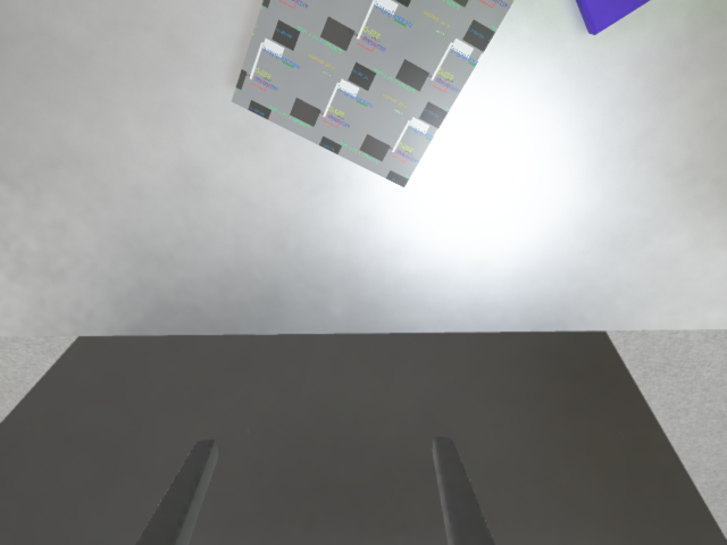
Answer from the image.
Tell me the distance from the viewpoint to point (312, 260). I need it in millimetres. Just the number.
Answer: 395
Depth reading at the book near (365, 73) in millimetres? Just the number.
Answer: 295
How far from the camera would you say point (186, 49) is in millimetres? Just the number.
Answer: 310
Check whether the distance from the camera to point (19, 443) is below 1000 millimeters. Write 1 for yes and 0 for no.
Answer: 1
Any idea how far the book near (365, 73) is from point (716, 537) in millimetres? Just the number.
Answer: 584
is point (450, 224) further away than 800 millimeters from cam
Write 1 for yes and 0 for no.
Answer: 0
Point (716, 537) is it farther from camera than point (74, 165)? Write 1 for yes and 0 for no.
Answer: 1
